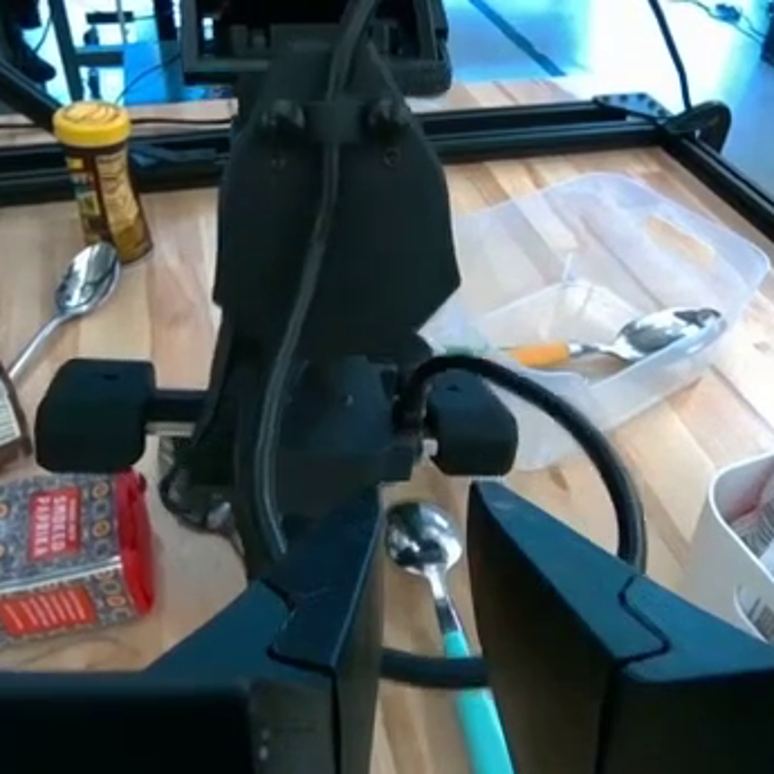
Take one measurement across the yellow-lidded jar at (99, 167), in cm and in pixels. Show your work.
True size ≈ 9.8 cm
Endpoints: (87, 102), (114, 248)
Size in pixels = √((114 - 87)² + (248 - 102)²) = 148 px
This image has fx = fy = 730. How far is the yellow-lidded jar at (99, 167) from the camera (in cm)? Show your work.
Distance from the camera = focal length × true size / size in pixels = 730 × 9.8 / 148 = 48.3 cm
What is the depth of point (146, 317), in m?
0.50
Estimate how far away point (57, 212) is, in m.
0.59
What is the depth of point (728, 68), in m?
3.27
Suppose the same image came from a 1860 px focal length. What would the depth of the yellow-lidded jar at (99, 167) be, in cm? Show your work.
Distance from the camera = focal length × true size / size in pixels = 1860 × 9.8 / 148 = 123.2 cm
